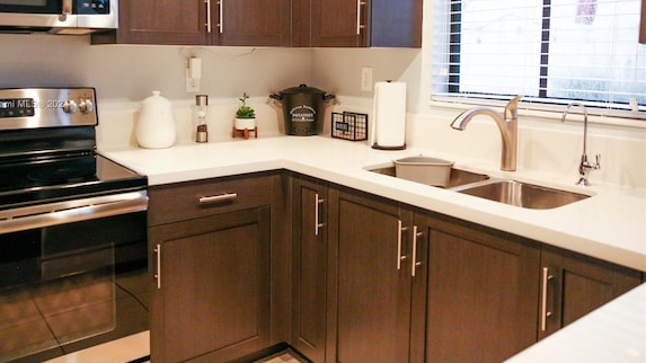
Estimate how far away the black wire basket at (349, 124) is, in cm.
276.8
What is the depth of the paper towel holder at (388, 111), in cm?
247.3
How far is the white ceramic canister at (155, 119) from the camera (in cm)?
245.3
